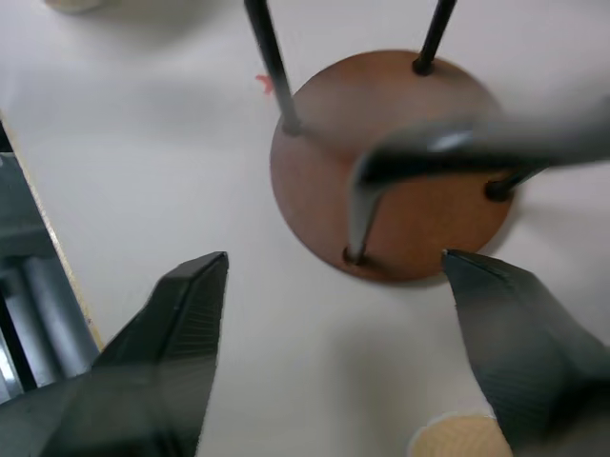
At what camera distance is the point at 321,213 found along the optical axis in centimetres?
16.3

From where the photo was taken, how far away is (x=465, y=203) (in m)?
0.155

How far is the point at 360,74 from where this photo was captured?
17.4 cm

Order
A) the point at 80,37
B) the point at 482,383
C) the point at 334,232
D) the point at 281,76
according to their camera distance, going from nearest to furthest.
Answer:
the point at 482,383 → the point at 281,76 → the point at 334,232 → the point at 80,37

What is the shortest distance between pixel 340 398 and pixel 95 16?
0.230 metres

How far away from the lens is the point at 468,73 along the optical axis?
17.1cm

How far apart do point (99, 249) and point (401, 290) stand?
13.7 centimetres

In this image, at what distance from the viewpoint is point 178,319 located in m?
0.066

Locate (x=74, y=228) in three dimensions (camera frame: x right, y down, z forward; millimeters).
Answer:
(-107, 0, 177)

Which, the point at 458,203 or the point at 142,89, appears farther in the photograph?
the point at 142,89

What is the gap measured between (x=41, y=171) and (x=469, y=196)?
20.2 cm

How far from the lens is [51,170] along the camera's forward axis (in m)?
0.185

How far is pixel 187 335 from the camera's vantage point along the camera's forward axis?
68 mm

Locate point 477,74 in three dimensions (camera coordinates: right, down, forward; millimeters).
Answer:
(82, -71, 172)

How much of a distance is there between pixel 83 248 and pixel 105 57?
0.335ft

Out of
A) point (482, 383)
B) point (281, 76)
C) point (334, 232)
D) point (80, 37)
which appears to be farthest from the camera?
point (80, 37)

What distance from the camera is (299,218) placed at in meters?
0.164

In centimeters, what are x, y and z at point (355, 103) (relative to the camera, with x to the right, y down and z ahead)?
(2.6, -5.7, 17.1)

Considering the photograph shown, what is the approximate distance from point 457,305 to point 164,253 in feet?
0.414

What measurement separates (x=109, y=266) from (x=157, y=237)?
26 millimetres

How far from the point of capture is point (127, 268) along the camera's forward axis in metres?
0.170

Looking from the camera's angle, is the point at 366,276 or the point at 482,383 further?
the point at 366,276

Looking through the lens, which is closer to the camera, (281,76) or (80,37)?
(281,76)
